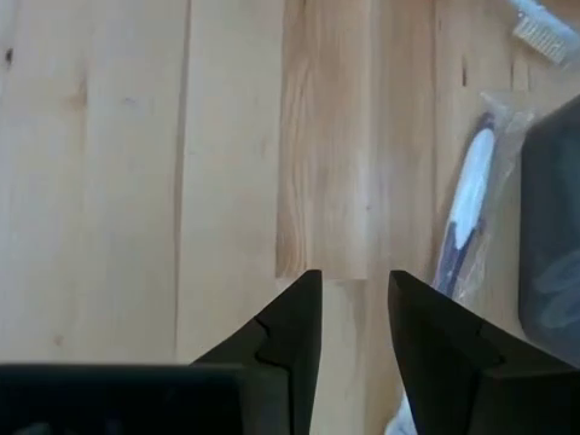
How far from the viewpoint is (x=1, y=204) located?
0.587 feet

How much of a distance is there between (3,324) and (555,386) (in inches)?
8.08

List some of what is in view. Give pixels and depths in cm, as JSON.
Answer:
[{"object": "wrapped white-handled toothbrush", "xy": [468, 207], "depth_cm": 18.3}]

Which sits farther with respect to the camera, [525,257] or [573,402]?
[525,257]

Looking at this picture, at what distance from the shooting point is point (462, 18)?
7.71 inches

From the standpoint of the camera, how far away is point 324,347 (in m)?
0.183

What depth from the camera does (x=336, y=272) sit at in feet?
0.607

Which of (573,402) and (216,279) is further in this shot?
(216,279)

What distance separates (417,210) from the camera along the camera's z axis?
189mm

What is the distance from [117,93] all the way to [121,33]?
29 millimetres

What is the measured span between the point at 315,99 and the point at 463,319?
5.56 inches

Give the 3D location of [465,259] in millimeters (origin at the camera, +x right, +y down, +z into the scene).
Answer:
(87, 21, 188)

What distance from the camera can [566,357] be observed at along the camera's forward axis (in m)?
0.155

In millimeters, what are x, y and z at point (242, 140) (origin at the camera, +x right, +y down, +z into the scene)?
(-22, -36, 186)

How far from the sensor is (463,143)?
19.2 centimetres

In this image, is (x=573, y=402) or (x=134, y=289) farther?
(x=134, y=289)

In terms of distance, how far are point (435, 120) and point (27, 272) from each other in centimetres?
20.1

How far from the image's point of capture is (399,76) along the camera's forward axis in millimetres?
192
